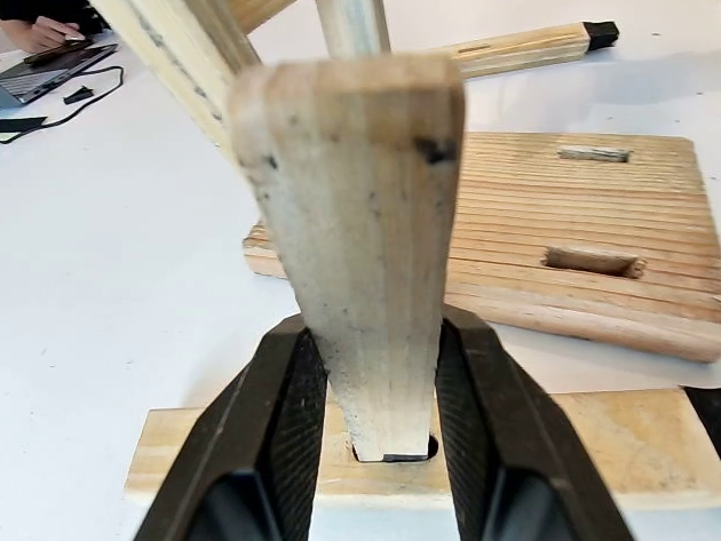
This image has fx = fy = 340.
What depth does the camera see point (498, 97) at?
[A] 20.4 centimeters
[B] 30.0 centimeters
[C] 44.2 centimeters
B
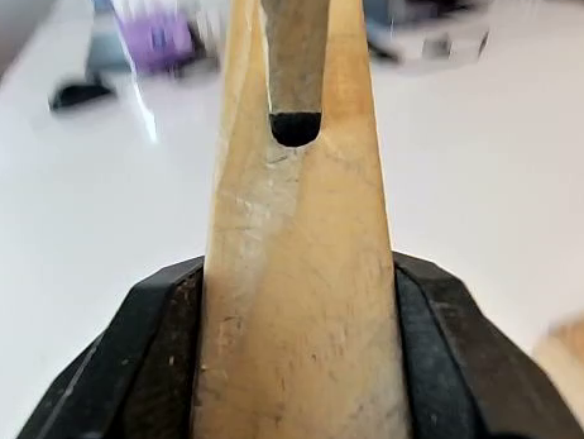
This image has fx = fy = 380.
What depth does the camera see point (304, 154) at?
[A] 8.6 centimeters
[B] 18.8 centimeters
A
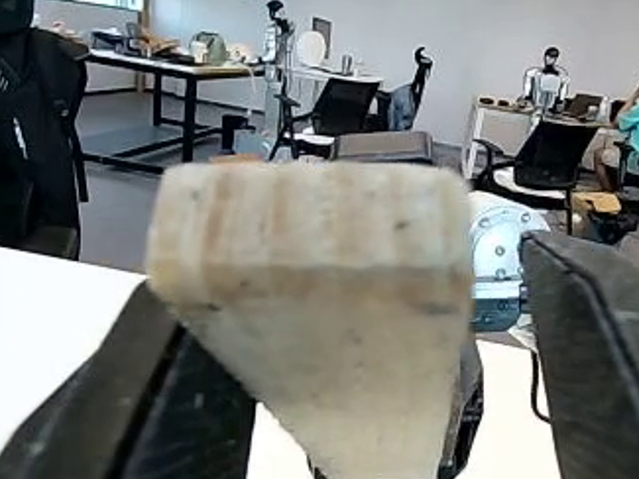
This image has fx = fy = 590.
What depth does the camera see point (417, 364) at?
[A] 4.9 centimeters
[B] 7.7 centimeters
[C] 3.1 centimeters
[D] 1.9 centimeters
B
